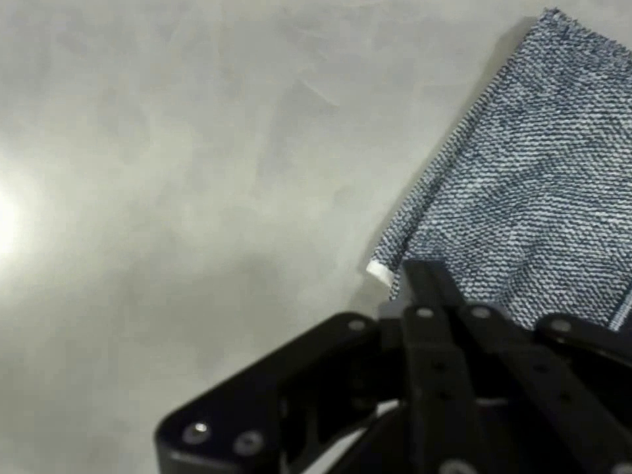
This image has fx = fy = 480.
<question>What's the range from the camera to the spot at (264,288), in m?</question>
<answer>Roughly 0.309 metres.</answer>
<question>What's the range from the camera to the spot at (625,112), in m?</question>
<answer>Roughly 0.287 metres.</answer>
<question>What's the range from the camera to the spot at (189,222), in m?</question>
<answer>Roughly 0.311 metres.</answer>
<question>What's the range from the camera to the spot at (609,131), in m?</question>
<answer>Roughly 0.288 metres.</answer>
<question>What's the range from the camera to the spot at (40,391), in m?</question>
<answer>Roughly 0.315 metres.</answer>
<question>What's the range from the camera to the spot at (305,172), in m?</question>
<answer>Roughly 0.308 metres.</answer>
